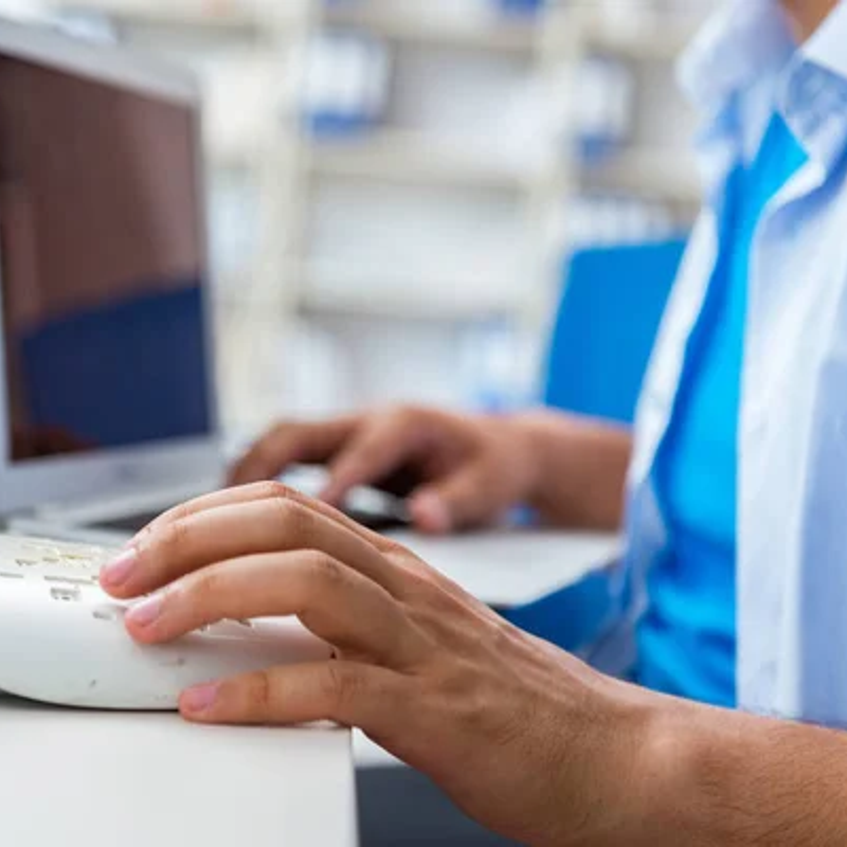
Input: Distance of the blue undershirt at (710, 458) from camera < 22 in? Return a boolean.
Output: False
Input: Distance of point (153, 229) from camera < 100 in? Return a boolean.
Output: True
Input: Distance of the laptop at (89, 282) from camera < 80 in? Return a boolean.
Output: True
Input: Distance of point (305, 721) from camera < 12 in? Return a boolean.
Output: False
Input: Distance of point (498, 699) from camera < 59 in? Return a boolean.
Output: True
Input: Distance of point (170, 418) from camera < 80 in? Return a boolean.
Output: True
